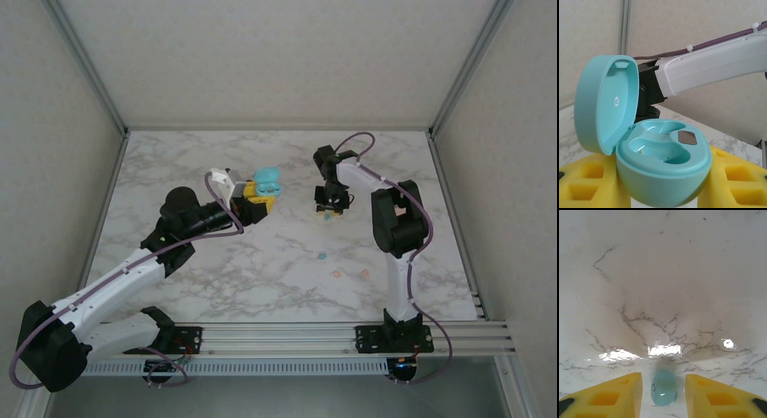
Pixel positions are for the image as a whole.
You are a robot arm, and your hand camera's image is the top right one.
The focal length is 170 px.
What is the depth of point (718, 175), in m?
0.064
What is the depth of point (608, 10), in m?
0.678
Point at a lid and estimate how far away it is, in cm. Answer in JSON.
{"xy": [607, 104], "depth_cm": 8.6}
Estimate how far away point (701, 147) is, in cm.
7.4
